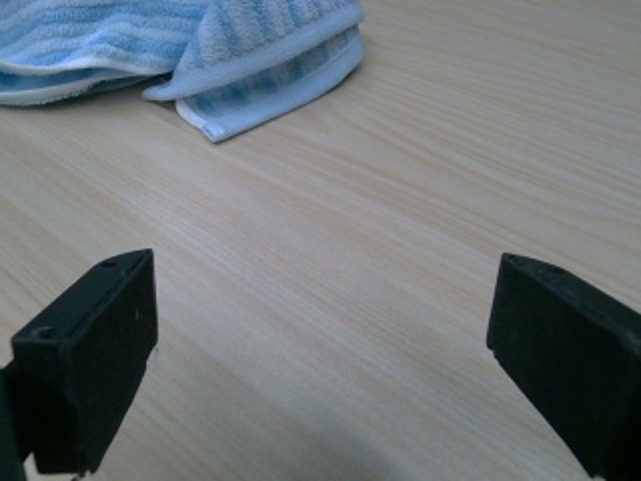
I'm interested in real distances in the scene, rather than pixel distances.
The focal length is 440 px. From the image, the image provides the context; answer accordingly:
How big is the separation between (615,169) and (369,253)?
14.7cm

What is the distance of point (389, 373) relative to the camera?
0.491 ft

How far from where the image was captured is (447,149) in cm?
23.1

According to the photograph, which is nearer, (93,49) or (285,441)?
(285,441)

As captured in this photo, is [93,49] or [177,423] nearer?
[177,423]

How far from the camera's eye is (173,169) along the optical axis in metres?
0.200

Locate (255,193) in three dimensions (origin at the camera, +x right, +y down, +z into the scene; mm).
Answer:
(-30, -21, 195)

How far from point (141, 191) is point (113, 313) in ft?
0.416

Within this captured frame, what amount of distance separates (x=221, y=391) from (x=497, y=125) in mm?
204

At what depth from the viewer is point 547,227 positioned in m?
0.203

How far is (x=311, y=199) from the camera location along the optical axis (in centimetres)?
19.7

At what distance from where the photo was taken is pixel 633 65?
12.35 inches

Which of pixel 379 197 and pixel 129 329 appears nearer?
pixel 129 329

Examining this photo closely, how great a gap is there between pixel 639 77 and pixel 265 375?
315 millimetres

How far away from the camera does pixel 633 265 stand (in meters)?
0.194

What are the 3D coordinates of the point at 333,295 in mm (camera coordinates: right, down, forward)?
(5, 21, 166)

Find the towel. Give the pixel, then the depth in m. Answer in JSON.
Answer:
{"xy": [157, 45], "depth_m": 0.211}

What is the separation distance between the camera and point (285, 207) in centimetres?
19.2
